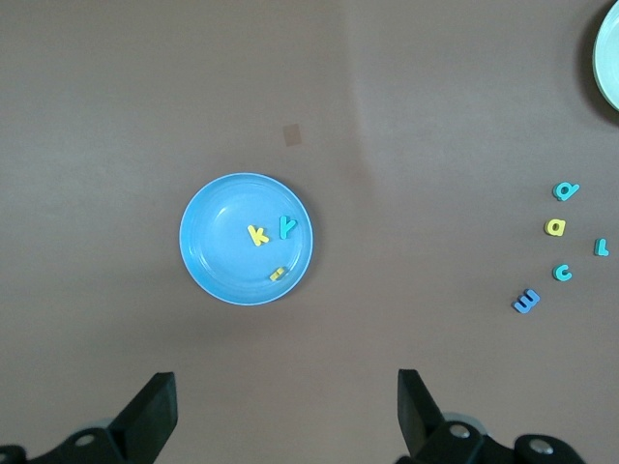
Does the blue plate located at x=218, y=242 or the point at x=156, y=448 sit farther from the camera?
Looks like the blue plate located at x=218, y=242.

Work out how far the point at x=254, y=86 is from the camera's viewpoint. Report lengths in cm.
It's 54.8 centimeters away.

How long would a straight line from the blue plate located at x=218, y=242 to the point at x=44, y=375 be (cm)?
Just about 37.0 centimeters.

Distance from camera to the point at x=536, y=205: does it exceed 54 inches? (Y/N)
N

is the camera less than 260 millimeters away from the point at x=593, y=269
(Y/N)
N

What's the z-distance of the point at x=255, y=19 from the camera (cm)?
It's roughly 53.7 centimeters from the lens.

